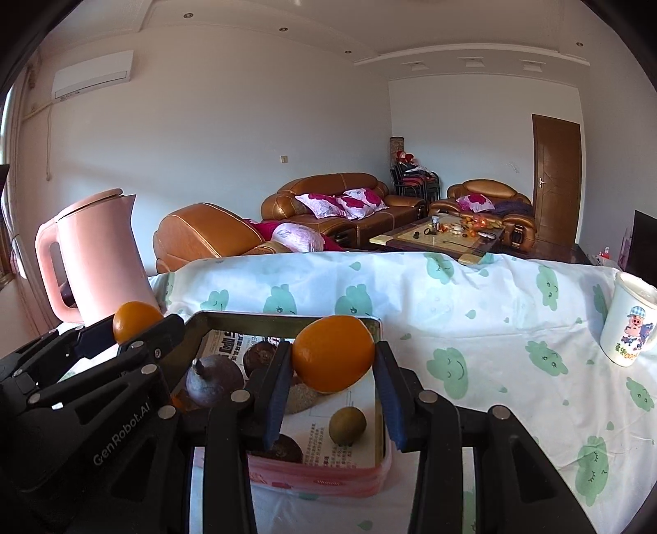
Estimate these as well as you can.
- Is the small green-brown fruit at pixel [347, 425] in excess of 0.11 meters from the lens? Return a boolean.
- True
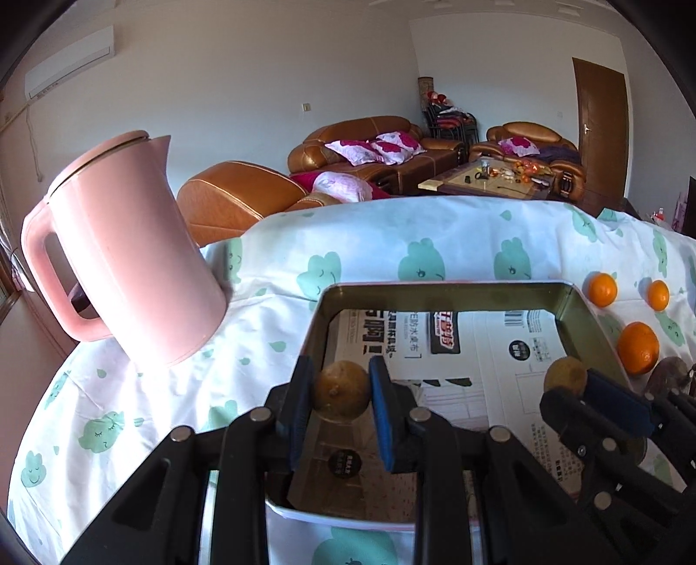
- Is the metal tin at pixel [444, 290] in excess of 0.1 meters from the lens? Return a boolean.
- True
